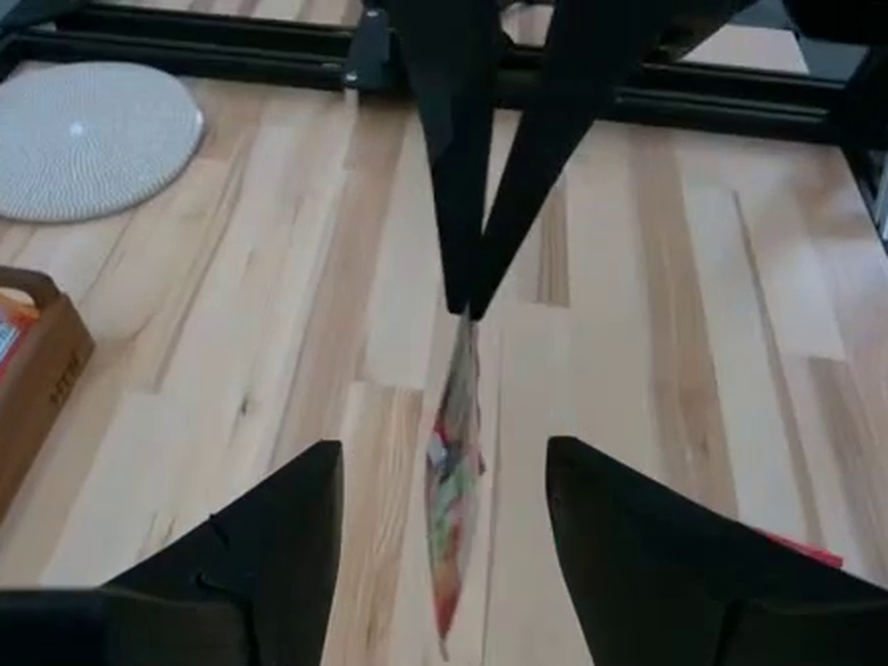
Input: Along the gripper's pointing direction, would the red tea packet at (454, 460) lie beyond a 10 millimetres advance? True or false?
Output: True
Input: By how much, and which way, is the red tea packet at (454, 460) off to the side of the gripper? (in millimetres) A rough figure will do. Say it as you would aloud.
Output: Four millimetres right
